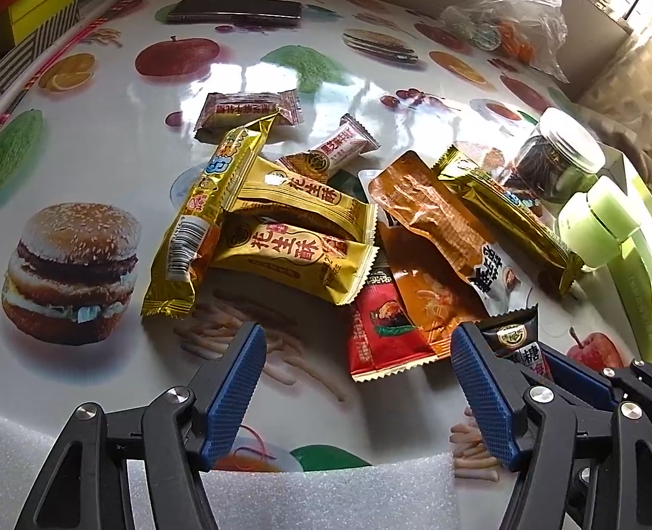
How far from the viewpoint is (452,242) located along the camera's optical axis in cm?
17.9

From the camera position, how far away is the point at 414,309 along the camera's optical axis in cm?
16.4

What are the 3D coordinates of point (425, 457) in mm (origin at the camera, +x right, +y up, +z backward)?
(43, -90, -132)

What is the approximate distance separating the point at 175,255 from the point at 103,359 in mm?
63

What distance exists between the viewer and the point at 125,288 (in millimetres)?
146

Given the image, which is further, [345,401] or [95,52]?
[95,52]

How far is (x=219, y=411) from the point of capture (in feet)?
0.26

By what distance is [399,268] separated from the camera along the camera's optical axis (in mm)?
176

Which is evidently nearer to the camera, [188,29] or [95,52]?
[95,52]

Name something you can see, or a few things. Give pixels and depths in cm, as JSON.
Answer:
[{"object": "long gold bar", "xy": [510, 214], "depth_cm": 19.5}, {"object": "plastic bag", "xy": [510, 17], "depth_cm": 36.2}, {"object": "orange pouch", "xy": [427, 214], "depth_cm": 18.3}, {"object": "phone", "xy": [235, 10], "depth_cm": 29.8}, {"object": "red packet", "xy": [385, 334], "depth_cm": 13.9}]

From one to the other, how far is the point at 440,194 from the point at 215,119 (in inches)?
6.07

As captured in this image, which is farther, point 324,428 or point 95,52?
point 95,52

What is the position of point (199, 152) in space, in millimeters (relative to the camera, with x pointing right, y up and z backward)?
(-81, 69, -194)

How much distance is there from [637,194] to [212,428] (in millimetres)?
474

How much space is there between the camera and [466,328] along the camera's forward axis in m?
0.11

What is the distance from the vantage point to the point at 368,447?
0.439 ft

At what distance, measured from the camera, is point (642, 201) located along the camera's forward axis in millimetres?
268

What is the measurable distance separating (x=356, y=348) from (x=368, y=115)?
0.19 meters
